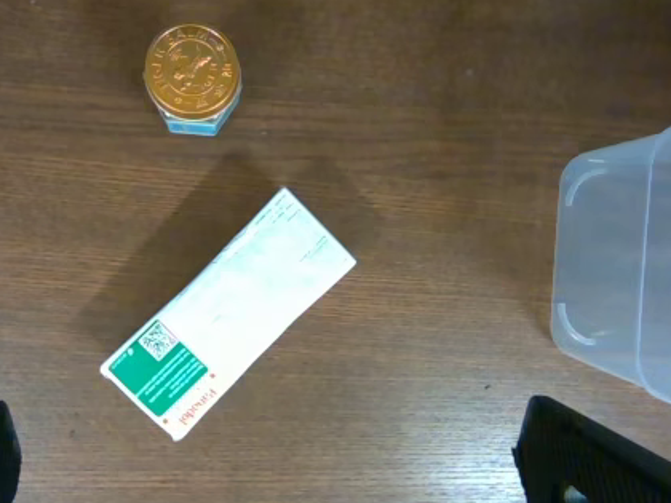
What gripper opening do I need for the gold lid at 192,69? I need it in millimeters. 39 mm.
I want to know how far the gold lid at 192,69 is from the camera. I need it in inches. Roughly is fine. 9 in.
